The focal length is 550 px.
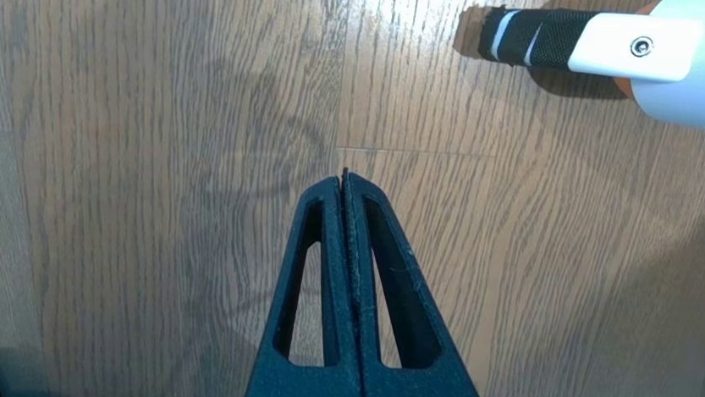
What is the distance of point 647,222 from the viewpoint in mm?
483

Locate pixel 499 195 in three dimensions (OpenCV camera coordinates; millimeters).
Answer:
(116, -2, 456)

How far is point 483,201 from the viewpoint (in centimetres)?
45.6

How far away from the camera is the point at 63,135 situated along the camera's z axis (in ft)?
1.32

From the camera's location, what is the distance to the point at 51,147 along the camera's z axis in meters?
0.41

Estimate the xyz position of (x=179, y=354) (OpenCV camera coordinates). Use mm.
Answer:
(-159, 141, 474)

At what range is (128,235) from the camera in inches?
17.10

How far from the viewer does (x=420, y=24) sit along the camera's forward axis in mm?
406

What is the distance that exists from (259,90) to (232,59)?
0.097ft

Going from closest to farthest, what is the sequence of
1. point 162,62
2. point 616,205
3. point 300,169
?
point 162,62 < point 300,169 < point 616,205

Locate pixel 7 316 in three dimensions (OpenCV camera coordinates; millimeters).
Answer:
(-309, 105, 448)

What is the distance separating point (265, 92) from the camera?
40.9 cm

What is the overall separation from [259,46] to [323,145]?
8.8 cm

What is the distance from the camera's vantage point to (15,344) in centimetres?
45.8

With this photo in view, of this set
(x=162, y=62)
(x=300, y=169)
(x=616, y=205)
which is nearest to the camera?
(x=162, y=62)

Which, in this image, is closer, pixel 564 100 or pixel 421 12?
pixel 421 12

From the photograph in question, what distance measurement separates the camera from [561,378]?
527mm

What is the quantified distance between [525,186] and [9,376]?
490mm

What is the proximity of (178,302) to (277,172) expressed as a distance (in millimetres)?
147

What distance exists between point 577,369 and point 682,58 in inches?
13.15

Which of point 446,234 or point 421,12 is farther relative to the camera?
point 446,234

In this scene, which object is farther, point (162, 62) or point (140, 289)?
point (140, 289)

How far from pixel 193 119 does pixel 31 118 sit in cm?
12.6
